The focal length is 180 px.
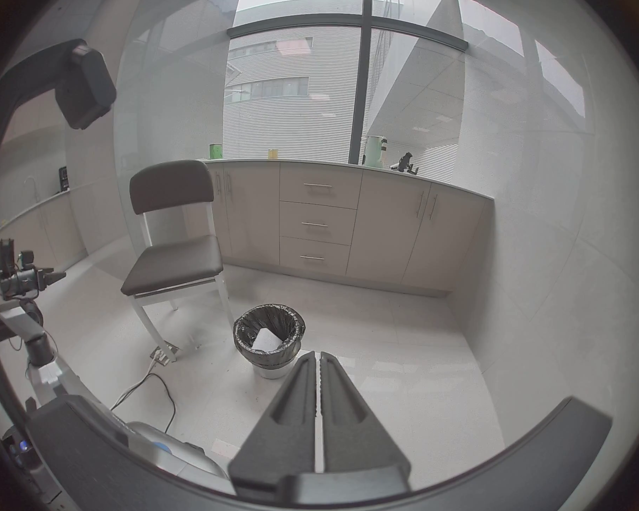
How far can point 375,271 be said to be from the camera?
1.067 meters

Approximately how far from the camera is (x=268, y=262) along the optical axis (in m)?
1.128

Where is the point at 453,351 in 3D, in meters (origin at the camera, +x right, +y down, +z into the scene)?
(0.749, 0.527, 0.802)

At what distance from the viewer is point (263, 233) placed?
1.056 metres

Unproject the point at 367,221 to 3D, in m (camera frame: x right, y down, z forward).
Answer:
(0.258, -0.180, 0.959)

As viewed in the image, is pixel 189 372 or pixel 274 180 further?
pixel 274 180

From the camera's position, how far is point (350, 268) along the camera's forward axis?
1079 millimetres

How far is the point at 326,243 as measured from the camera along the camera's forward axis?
1035 millimetres

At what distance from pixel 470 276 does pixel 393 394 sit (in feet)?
2.714

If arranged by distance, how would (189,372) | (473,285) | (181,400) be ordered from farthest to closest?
(473,285)
(189,372)
(181,400)

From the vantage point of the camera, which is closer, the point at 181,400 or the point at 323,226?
the point at 181,400

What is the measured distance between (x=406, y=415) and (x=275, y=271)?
1.033 meters

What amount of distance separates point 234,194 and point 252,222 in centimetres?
19.8

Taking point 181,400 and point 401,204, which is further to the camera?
point 401,204

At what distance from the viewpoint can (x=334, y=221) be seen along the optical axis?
3.213 ft

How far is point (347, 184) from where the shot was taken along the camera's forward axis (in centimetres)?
89.6

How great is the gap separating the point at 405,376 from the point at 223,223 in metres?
1.307

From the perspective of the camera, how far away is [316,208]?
37.97 inches

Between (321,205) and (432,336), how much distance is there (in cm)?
99.8

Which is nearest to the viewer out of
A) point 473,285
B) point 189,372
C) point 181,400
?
point 181,400

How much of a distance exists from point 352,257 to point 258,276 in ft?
2.114

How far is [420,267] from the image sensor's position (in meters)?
1.021

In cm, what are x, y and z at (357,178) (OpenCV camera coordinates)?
(19.8, -39.9, 89.6)
